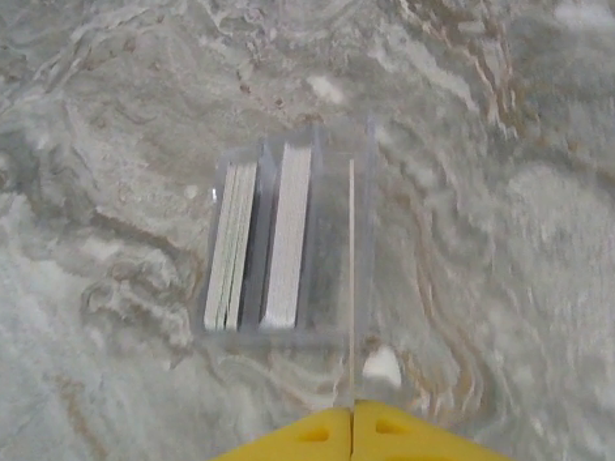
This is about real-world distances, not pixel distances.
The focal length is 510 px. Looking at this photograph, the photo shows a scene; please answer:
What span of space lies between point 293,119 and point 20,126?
0.912ft

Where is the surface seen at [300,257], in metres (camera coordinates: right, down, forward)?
(-0.003, 0.012, 0.228)

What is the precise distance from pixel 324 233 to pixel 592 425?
16.6 centimetres

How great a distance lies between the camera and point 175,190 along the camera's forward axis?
14.26 inches

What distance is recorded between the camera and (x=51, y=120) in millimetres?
451

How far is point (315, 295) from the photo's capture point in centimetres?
28.9

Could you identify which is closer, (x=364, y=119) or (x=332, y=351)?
(x=332, y=351)

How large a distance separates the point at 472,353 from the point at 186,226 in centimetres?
20.2

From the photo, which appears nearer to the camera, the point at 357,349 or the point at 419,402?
the point at 419,402

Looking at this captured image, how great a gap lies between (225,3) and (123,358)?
273 mm

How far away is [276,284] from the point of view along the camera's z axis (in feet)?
0.75

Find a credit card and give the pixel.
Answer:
(351, 290)

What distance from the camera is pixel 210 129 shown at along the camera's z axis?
36.5 cm

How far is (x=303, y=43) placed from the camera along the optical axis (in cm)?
35.3

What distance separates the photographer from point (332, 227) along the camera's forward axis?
0.977 feet

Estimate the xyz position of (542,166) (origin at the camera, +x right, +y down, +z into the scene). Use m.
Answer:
(0.121, -0.033, 0.255)

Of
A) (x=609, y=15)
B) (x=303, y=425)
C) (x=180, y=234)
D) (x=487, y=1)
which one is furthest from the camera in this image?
(x=180, y=234)

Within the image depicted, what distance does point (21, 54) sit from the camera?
19.96 inches
